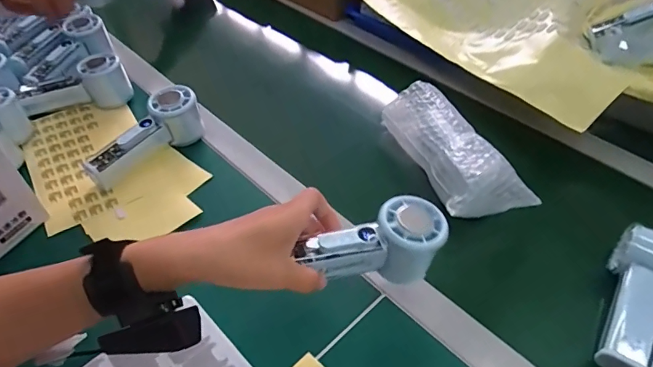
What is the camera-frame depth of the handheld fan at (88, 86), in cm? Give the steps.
Opposite edges: (27, 114), (125, 71)
Physical span parallel to the image plane: about 14.8 cm
Span in pixels = sqrt((125 - 27)^2 + (114 - 71)^2) = 107 px
Focal length: about 450 px
Depth = focal length * physical span / span in pixels = 450 * 14.8 / 107 = 62.2 cm
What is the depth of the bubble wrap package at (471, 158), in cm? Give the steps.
Opposite edges: (401, 90), (502, 212)
Physical span parallel to the image plane: about 18.9 cm
Span in pixels = sqrt((502 - 401)^2 + (212 - 90)^2) = 158 px
Depth = focal length * physical span / span in pixels = 450 * 18.9 / 158 = 53.8 cm
